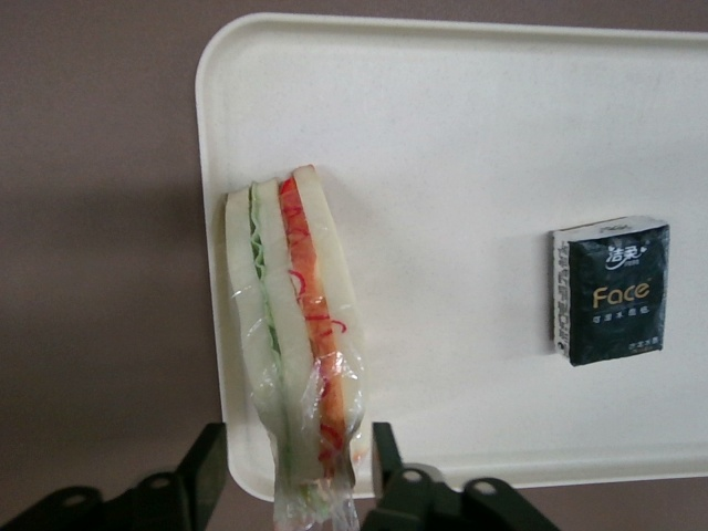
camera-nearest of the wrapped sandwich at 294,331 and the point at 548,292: The wrapped sandwich at 294,331.
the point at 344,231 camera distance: 23.2 cm.
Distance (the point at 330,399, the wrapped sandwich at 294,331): 2.8 cm.
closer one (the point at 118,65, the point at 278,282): The point at 278,282.
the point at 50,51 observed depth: 19.7 cm.
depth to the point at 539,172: 23.5 cm.
